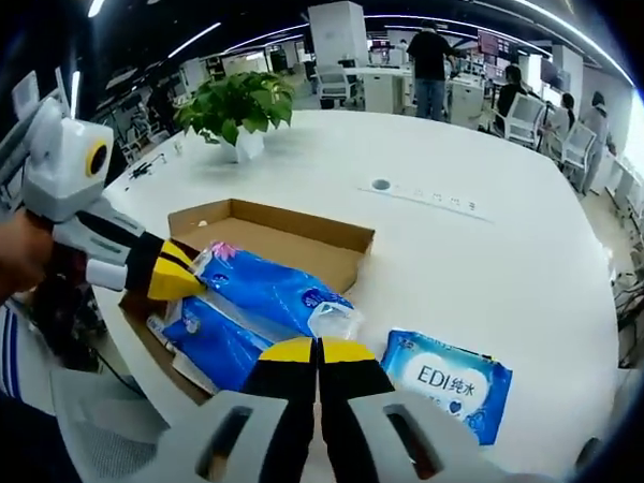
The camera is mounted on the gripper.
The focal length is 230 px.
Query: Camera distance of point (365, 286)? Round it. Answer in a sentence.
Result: It's about 13in away.
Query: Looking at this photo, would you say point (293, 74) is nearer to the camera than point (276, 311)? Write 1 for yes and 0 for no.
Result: 0
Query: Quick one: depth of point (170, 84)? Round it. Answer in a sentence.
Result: It's about 152in away.
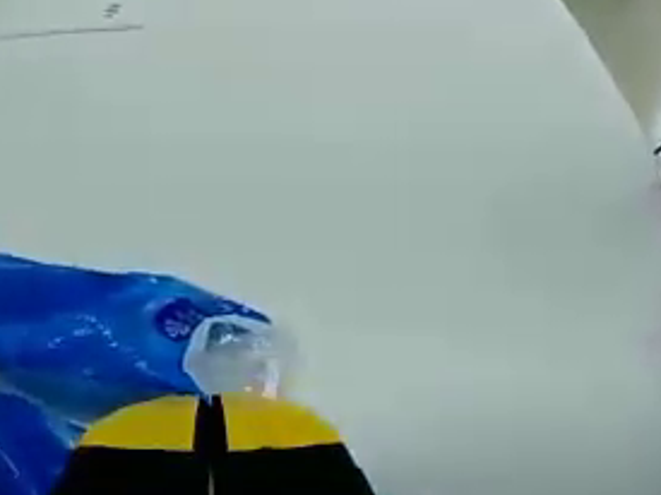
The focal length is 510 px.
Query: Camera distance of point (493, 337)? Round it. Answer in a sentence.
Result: It's about 10in away.
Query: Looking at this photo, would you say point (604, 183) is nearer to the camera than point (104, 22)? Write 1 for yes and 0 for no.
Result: 1
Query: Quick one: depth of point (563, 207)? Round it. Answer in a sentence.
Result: It's about 13in away.
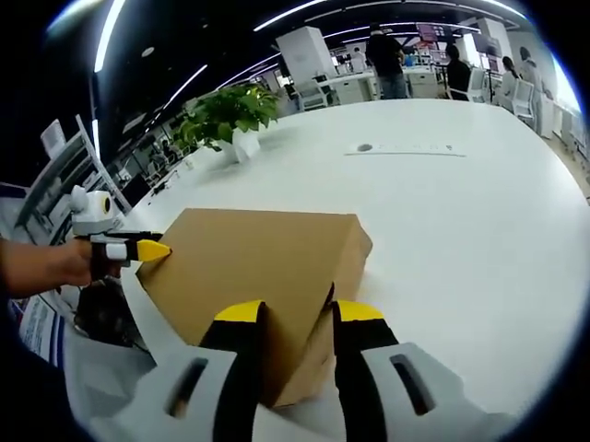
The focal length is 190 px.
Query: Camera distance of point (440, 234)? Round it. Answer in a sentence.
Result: It's about 8in away.
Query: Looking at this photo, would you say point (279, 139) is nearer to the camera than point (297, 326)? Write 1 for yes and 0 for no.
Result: 0
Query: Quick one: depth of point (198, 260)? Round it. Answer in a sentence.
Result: It's about 7in away.
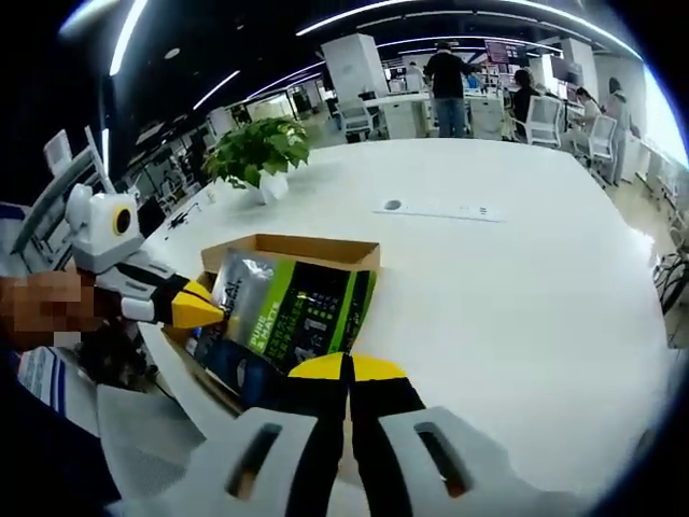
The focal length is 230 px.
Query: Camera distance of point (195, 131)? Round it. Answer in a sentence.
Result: It's about 185in away.
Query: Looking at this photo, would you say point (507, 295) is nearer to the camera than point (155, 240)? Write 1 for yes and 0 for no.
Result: 1
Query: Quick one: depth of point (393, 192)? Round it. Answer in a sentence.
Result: It's about 23in away.
